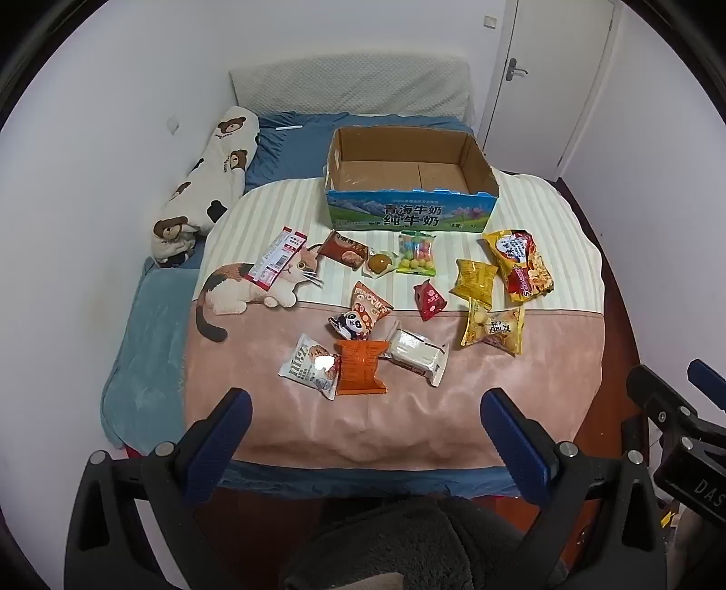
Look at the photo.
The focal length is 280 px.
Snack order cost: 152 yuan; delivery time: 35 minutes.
Operator: How distant is the white wafer pack at (x=419, y=356) from the bear-print pillow at (x=206, y=181) in m?
Robot: 1.061 meters
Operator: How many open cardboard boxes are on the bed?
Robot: There is one open cardboard box on the bed.
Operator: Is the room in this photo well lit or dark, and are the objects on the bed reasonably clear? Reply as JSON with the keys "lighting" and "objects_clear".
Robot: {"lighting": "well lit", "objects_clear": true}
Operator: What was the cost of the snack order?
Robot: 152 yuan
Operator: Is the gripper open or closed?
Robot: The gripper is open, with a wide gap between its two jaws.
Operator: Can you tell me which is farther away, the orange packet at (x=361, y=372) or the point at (x=444, y=122)?
Robot: The point at (x=444, y=122)
Operator: Distance of the candy bag at (x=415, y=254) from the lens in m?
Robot: 0.537 meters
Operator: What's the camera depth reading for the yellow-red noodle bag at (x=522, y=265) in m?
Robot: 0.479 meters
